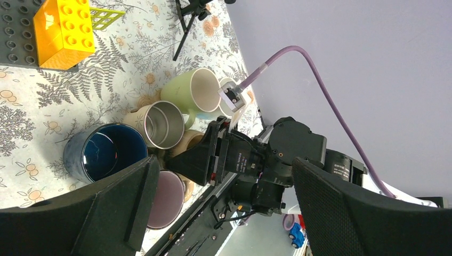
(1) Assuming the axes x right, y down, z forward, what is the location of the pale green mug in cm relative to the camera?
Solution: -8.6, -6.5, 40.6
